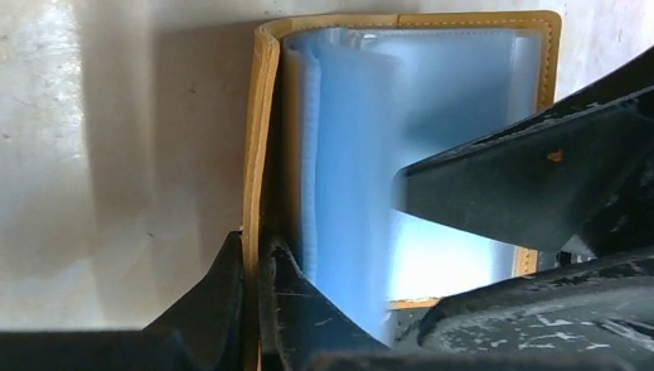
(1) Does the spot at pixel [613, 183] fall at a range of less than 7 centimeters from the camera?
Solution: No
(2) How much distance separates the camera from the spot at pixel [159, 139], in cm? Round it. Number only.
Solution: 14
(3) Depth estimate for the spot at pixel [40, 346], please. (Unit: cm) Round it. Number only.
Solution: 3
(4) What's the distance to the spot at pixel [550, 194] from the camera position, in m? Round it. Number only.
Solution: 0.17
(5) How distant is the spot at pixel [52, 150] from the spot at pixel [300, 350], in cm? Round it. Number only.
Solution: 8
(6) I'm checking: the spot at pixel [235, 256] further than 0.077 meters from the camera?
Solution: Yes
